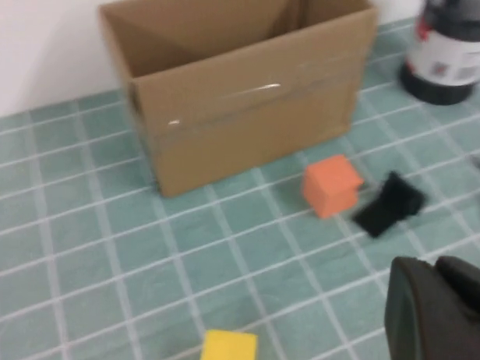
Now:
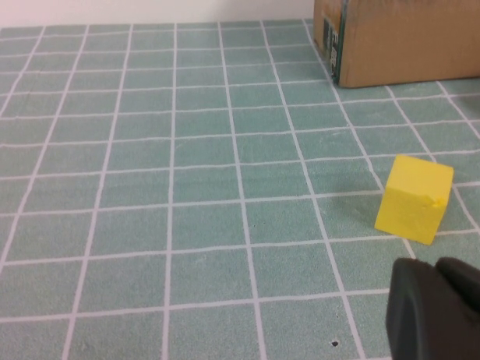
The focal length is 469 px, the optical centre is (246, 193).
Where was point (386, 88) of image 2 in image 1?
[208, 188]
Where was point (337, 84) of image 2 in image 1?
[161, 193]
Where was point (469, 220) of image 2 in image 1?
[281, 359]
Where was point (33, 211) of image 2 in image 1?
out of view
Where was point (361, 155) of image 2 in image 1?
[187, 296]
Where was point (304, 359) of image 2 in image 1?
out of view
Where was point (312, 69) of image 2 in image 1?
[135, 172]
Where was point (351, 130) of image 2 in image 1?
[176, 260]
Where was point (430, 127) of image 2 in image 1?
[249, 237]
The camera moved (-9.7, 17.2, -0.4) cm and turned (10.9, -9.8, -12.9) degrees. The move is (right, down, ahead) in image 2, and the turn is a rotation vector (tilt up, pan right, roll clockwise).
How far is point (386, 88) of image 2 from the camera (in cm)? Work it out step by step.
Same point in image 1: (208, 188)
Lens distortion: small
With the camera's turn undone = (208, 188) rotated by (-10.9, 9.8, 12.9) degrees = (280, 278)
Shift in y = 278 − 88 = 190 px
Pixels from centre = 278 − 193 = 85 px
Depth = (focal length × move down − pixels from centre × move ahead) ÷ shift = (469 × 17.2 − 85 × (-0.4)) ÷ 190 = (8066.8 − (-34)) ÷ 190 = 8100.8 ÷ 190 = 42.6 cm
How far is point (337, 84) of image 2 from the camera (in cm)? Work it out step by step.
Same point in image 1: (161, 193)
Lens distortion: small
With the camera's turn undone = (161, 193) rotated by (-10.9, 9.8, 12.9) degrees = (233, 272)
Shift in y = 272 − 84 = 188 px
Pixels from centre = 272 − 193 = 79 px
Depth = (focal length × move down − pixels from centre × move ahead) ÷ shift = (469 × 17.2 − 79 × (-0.4)) ÷ 188 = (8066.8 − (-31.6)) ÷ 188 = 8098.4 ÷ 188 = 43.1 cm
